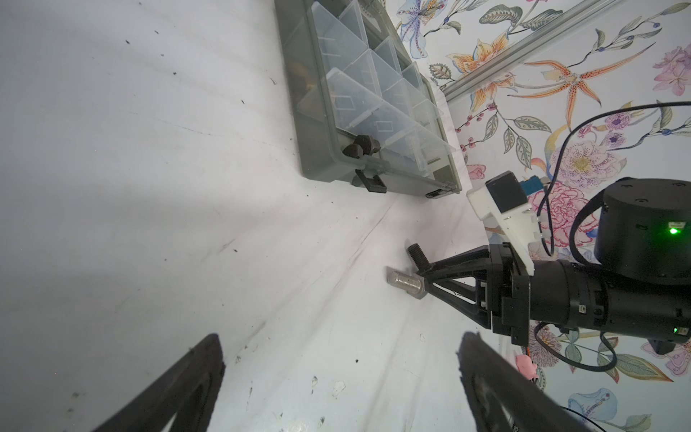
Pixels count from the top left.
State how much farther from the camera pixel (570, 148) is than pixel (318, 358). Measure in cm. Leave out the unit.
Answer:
41.8
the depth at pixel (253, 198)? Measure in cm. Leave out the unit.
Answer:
17.3
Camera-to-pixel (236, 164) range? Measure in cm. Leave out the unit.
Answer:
17.1
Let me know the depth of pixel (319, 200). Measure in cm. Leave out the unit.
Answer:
22.0
